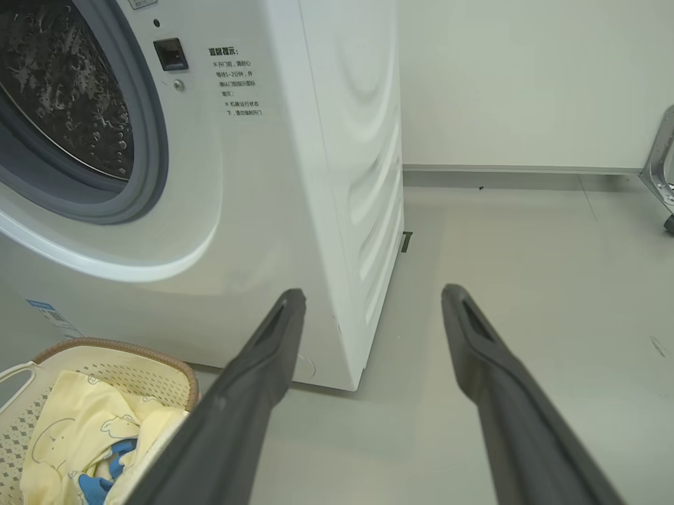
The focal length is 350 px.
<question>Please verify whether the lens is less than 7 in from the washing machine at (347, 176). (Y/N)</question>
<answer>N</answer>
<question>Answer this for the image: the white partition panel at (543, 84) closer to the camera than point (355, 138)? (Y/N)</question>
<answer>N</answer>
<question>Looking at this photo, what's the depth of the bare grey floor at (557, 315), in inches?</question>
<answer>23.1 in</answer>
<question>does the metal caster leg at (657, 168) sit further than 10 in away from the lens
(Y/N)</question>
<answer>Y</answer>
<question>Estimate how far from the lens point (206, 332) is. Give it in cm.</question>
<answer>51.7 cm</answer>
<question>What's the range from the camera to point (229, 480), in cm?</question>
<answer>6.3 cm</answer>
